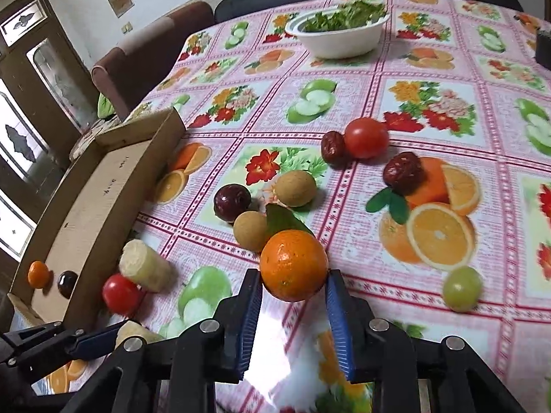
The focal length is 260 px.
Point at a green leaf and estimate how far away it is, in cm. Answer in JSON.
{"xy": [379, 200], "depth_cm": 16.8}
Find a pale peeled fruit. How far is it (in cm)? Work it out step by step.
Pixel: (295, 188)
Endpoints: (276, 195), (314, 182)
Apparent span = √((314 - 276)² + (195 - 182)²) = 40 px
Physical span ≈ 2.8 cm
Distance from the camera = focal length × physical span / apparent span = 260 × 2.8 / 40 = 18.2 cm
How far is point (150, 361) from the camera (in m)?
0.061
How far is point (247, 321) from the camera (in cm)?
8.4
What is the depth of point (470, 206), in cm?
14.3
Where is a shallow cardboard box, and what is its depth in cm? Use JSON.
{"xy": [82, 230], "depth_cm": 24.6}
